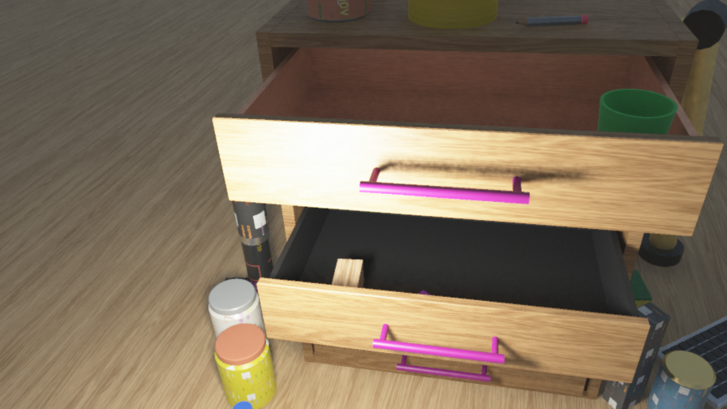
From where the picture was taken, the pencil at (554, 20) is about 68.1 cm away.
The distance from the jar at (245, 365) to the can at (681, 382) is 66.7 cm.
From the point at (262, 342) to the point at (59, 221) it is 85.1 cm.
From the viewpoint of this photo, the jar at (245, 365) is 91.2 cm away.
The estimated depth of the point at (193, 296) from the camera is 121.9 cm.
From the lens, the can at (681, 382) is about 85.5 cm away.
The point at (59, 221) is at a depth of 147.9 cm.
